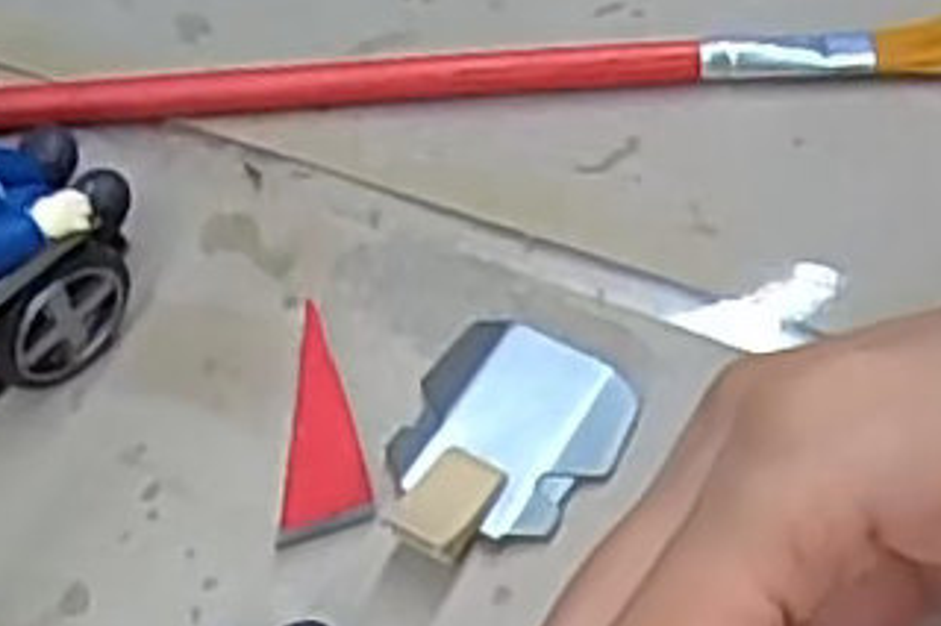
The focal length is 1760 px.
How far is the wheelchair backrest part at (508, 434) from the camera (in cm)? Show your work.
Endpoints: (564, 339), (447, 557)
Physical size: about 4.1 cm
Size in the image = sqrt((564 - 447)^2 + (557 - 339)^2) = 247 px
Depth = focal length * physical size / size in the image = 1760 * 4.1 / 247 = 29.2 cm
